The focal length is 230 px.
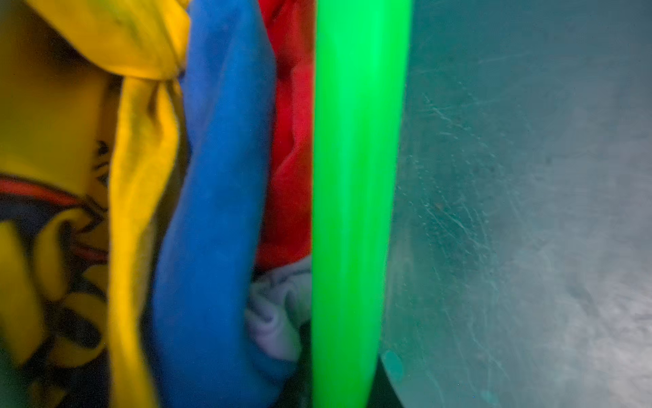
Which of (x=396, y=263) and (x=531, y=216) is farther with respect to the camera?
(x=396, y=263)

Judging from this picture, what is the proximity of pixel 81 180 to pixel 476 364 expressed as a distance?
0.629 ft

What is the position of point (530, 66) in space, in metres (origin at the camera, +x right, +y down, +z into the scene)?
(0.084, -0.049, 0.094)

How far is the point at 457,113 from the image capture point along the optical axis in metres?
0.109

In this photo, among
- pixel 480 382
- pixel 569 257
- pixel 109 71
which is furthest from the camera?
pixel 480 382

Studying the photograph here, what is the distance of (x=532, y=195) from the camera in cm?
10.0

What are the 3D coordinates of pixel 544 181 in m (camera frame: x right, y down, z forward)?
(0.094, -0.004, 0.098)

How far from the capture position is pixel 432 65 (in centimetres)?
11.1

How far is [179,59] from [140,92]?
0.055 feet

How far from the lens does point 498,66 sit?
0.099 metres

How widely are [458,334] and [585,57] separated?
13.0 centimetres

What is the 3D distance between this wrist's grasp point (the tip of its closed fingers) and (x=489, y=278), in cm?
8.6

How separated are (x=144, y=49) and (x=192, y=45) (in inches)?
0.60

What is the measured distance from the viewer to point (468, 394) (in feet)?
0.424

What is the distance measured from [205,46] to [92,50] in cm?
3.2

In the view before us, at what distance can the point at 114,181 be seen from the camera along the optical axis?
0.226 ft

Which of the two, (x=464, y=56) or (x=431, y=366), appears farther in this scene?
(x=431, y=366)

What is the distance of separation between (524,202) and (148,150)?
15.0cm

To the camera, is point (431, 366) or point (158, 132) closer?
point (158, 132)

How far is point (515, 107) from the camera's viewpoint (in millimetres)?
98

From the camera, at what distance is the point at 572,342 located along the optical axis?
10.2cm

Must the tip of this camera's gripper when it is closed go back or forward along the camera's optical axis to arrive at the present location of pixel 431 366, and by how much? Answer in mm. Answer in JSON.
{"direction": "forward", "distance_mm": 43}

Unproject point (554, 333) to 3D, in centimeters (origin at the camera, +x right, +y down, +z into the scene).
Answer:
(10.5, 6.1, 10.5)

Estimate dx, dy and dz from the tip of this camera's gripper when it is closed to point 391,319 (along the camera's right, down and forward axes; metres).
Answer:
(0.043, 0.025, 0.052)

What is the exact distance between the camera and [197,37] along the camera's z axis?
0.240 feet

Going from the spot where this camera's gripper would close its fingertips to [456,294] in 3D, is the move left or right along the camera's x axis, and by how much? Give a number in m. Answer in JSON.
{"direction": "right", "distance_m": 0.072}

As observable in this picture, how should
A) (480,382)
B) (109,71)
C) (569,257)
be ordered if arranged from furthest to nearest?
(480,382)
(569,257)
(109,71)
